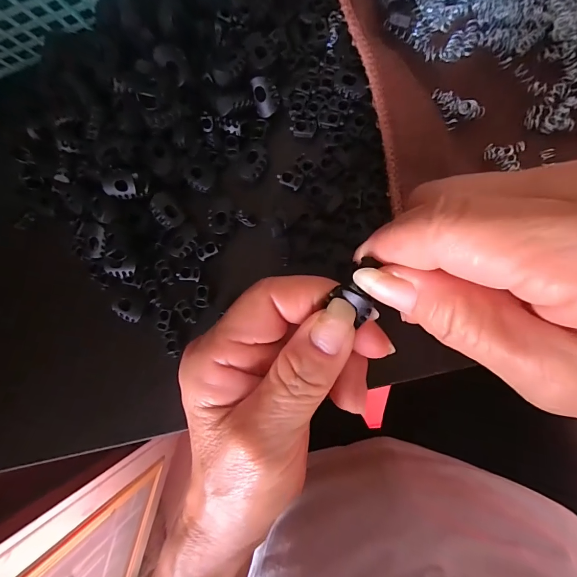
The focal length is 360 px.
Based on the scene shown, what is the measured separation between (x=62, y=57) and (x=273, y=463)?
0.251m

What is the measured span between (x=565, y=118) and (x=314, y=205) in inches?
5.29

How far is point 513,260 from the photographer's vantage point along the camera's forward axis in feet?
0.306

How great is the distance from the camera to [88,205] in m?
0.208

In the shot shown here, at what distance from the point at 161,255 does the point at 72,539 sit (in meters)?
0.563

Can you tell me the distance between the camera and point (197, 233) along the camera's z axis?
209mm

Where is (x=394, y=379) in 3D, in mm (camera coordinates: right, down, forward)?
(56, 49, 195)

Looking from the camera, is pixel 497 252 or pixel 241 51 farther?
pixel 241 51

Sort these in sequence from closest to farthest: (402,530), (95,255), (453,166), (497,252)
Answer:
(497,252) → (453,166) → (95,255) → (402,530)

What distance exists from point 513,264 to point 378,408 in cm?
39.3

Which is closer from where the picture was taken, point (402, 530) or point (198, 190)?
point (198, 190)

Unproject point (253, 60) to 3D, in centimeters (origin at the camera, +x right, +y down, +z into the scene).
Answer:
(-2.1, -13.1, 20.2)

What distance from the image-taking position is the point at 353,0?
7.90 inches

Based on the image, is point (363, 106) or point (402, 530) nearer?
point (363, 106)

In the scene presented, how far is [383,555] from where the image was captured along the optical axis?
24.5 cm

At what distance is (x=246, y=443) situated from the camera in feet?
0.423

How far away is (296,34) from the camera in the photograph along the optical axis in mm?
209

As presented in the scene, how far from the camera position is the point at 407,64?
198 millimetres

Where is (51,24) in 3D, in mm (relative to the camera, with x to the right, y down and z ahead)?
(-139, -155, 201)

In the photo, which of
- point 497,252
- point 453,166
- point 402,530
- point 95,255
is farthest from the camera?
point 402,530

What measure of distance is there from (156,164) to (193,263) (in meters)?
0.061

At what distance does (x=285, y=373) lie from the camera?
132 millimetres

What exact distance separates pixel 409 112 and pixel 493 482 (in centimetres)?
29.5
